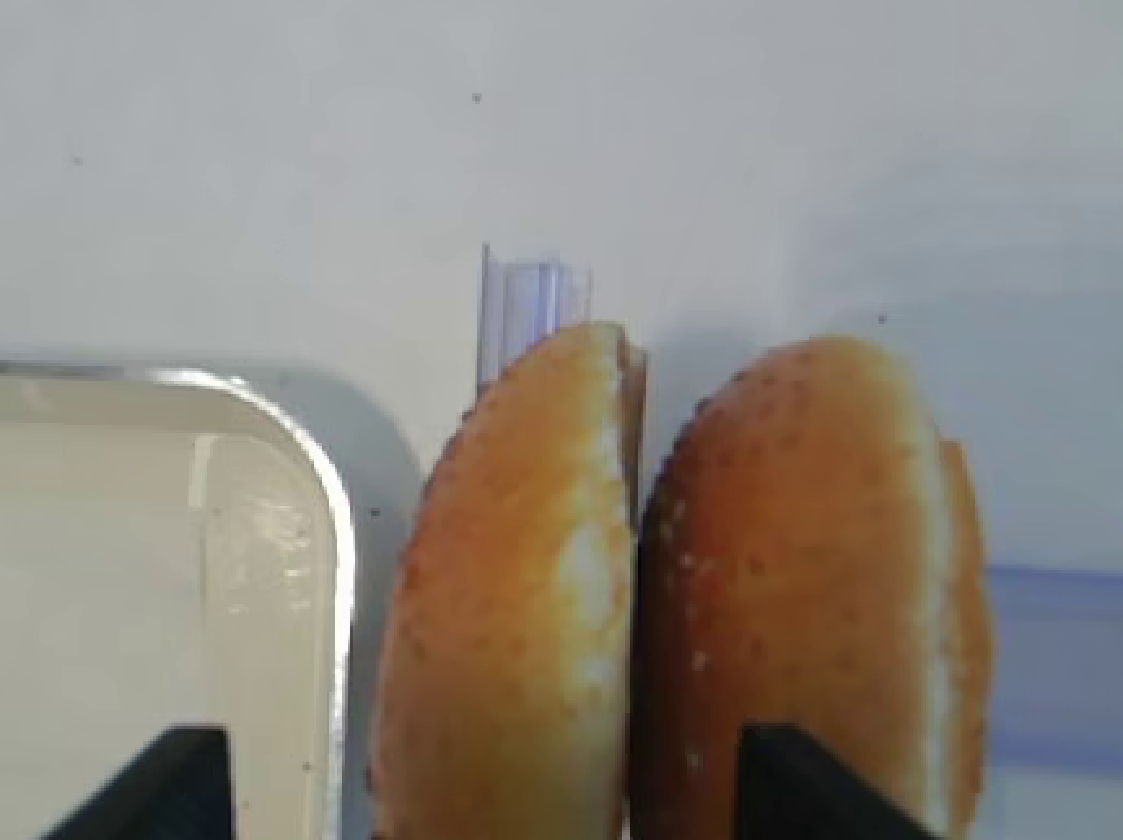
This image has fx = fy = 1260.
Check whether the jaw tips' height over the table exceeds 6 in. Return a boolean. false
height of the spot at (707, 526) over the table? 3.1 in
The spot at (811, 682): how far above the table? 3.7 in
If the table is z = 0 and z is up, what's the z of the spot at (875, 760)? 3.8 in
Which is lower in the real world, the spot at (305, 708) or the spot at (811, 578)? the spot at (305, 708)
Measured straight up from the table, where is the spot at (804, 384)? 2.9 in
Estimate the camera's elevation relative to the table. 8.9 in
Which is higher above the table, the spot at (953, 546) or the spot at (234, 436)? the spot at (953, 546)
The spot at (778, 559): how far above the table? 3.4 in
